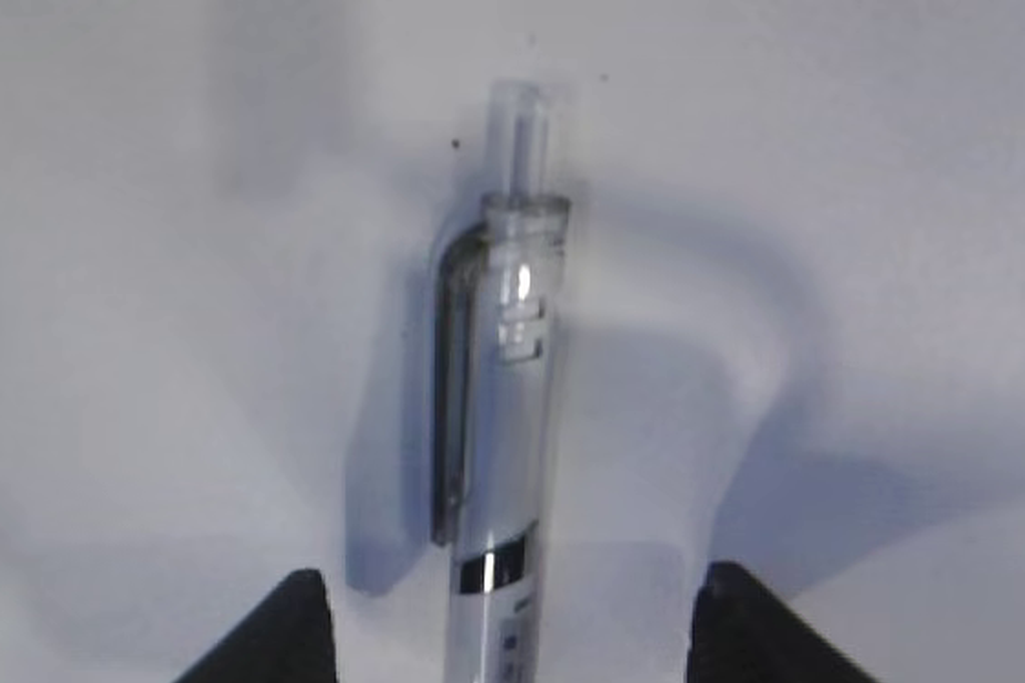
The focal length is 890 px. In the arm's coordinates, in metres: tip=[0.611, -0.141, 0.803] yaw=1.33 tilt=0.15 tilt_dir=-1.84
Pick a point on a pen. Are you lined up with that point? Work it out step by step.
Pen: pixel (501, 550)
Going straight down, the gripper lands at: (504, 591)
Offset right in the picture ≈ 0.000 m
Offset up in the picture ≈ 0.008 m
Picture right, in the arm's axes = (cos(yaw), sin(yaw)) = (cos(1.33), sin(1.33)) = (0.238, 0.971)
Picture up, in the arm's axes = (-sin(yaw), cos(yaw)) = (-0.971, 0.238)
Move = offset right · picture right + offset up · picture up = 0.000 · (0.238, 0.971) + 0.008 · (-0.971, 0.238) = (-0.008, 0.002) m
Target = tip + move = (0.611, -0.141) + (-0.008, 0.002) = (0.603, -0.139) m
Distance to move = √((-0.008)² + 0.002²) = 0.008 m
Lined up (within 0.02 m)? 0.008 < 0.02, so yes
